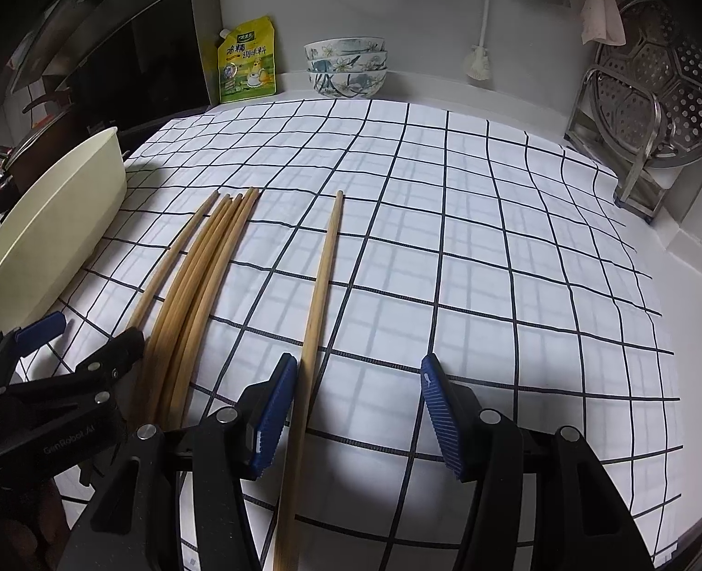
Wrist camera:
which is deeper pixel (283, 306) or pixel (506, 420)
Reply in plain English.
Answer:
Pixel (283, 306), by depth.
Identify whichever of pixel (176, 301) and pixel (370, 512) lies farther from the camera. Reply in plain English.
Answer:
pixel (176, 301)
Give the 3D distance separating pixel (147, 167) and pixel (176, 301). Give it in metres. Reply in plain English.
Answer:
The distance is about 0.276 m.
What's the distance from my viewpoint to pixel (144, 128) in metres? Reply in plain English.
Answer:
It's about 0.457 m away.
